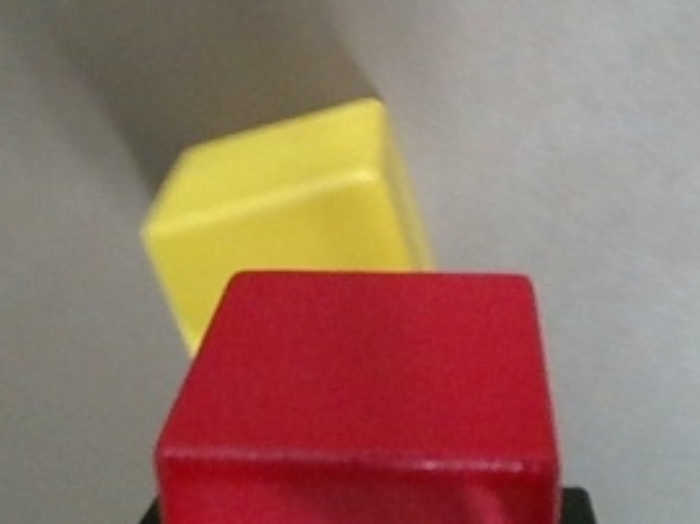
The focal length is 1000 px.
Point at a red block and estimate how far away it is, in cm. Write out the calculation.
Location: (357, 460)
Endpoints: (164, 505), (556, 505)
Size in pixels = 556 - 164 = 392 px
Real size ≈ 4.8 cm
Depth = focal length * real size / size in pixels = 1000 * 4.8 / 392 = 12.2 cm
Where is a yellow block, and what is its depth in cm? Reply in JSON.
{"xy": [306, 192], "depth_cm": 18.5}
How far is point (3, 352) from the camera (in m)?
0.254
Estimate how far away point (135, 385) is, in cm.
25.8
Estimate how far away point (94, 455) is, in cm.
26.6
